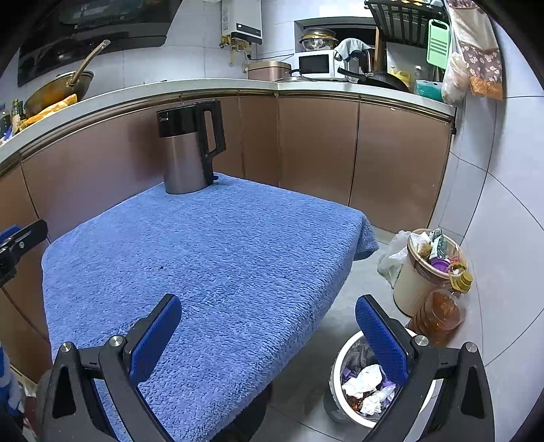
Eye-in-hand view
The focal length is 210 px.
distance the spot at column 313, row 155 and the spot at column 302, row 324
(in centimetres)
99.1 centimeters
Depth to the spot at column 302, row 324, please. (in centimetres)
23.1 centimeters
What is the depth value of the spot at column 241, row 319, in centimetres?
22.1 centimeters
